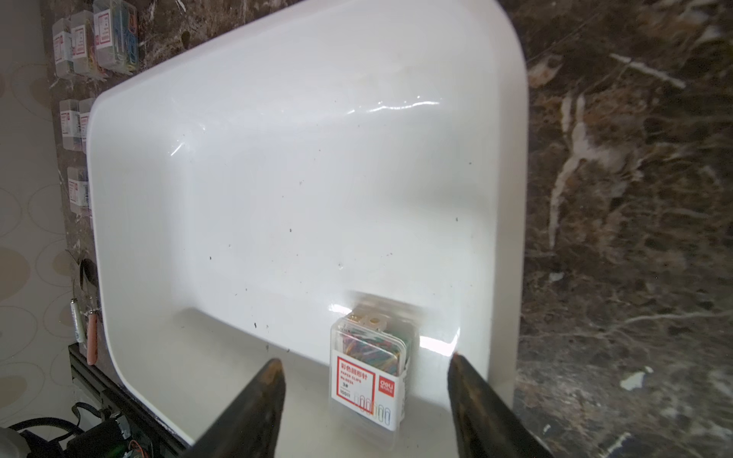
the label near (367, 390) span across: 48 millimetres
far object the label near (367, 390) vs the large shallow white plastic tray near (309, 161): The large shallow white plastic tray
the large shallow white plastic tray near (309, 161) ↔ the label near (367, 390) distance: 152 millimetres
